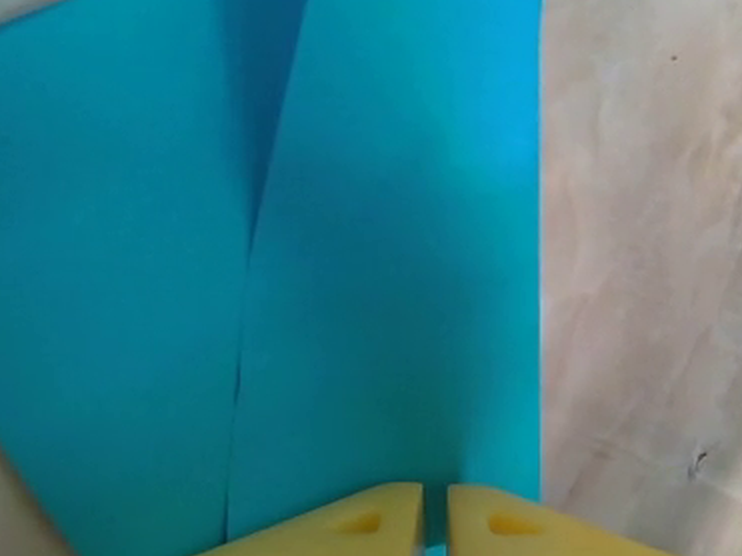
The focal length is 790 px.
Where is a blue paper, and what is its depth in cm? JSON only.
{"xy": [45, 181], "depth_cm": 5.8}
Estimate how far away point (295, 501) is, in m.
0.080
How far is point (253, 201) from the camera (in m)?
0.071
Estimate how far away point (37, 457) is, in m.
0.062
